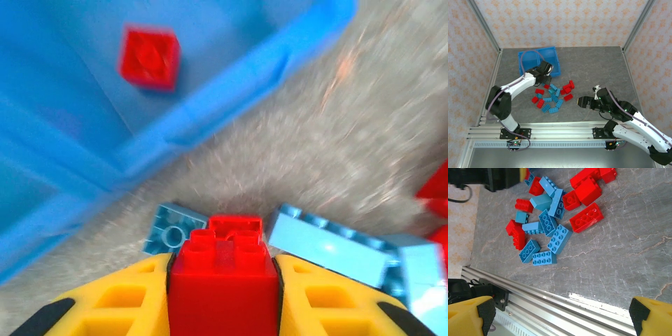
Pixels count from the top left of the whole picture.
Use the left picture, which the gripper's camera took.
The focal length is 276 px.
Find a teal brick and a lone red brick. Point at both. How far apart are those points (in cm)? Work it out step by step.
Teal brick: at (168, 236), depth ≈ 17.0 cm
Lone red brick: at (149, 57), depth ≈ 17.2 cm
Difference in the image plane ≈ 11.3 cm
Depth difference = 17.2 − 17.0 = 0.2 cm
Distance = √(difference in the image plane² + depth difference²) = √(11.3² + 0.2²) = 11.3 cm
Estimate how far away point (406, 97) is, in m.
0.181
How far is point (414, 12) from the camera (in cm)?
18.4
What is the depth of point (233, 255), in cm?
9.0
